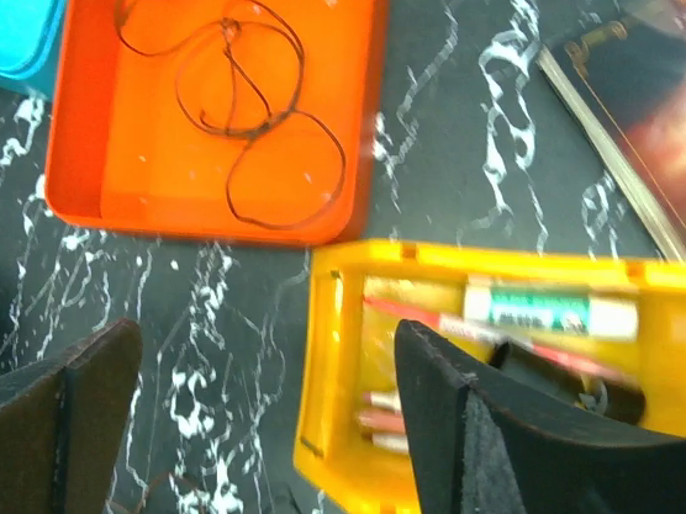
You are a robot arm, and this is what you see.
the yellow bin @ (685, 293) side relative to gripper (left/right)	right
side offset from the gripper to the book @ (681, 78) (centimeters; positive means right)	21
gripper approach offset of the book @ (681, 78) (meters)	0.16
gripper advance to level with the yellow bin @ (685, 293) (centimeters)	4
